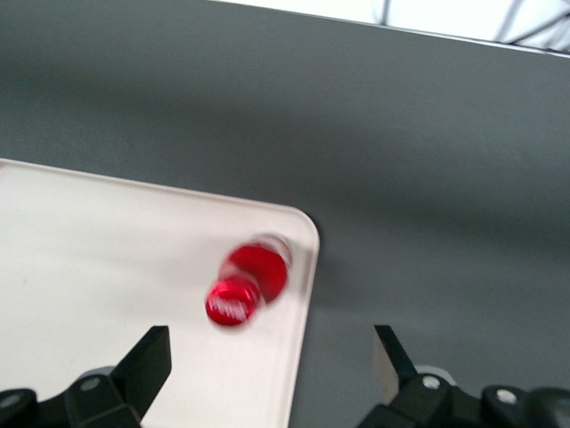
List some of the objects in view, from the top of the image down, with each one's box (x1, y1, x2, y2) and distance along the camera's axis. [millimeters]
- white tray: [0, 159, 319, 428], 369 mm
- red bottle: [206, 235, 291, 326], 253 mm

